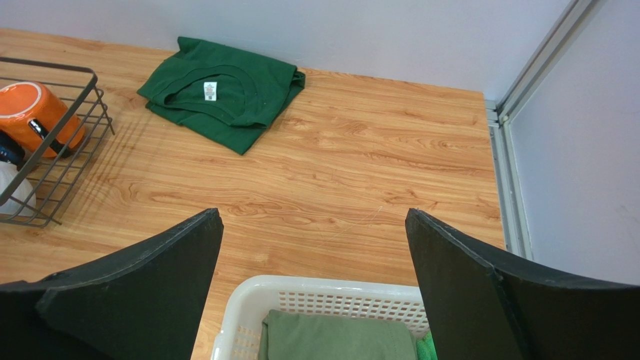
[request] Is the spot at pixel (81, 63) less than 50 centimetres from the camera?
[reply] no
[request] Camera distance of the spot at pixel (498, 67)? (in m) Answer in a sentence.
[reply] The distance between the lens and the spot at pixel (498, 67) is 0.601 metres.
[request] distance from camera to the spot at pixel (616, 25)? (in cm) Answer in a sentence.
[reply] In this image, the depth of the spot at pixel (616, 25) is roughly 43.3 centimetres.
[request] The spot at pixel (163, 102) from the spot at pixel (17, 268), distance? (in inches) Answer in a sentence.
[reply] A string stretched from the spot at pixel (163, 102) to the spot at pixel (17, 268) would measure 12.8 inches.
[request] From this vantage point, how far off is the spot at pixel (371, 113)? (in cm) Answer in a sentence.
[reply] In camera coordinates, the spot at pixel (371, 113) has a depth of 61.0 centimetres.
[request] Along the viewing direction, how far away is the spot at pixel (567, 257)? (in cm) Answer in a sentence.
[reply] The spot at pixel (567, 257) lies at roughly 45.3 centimetres from the camera.
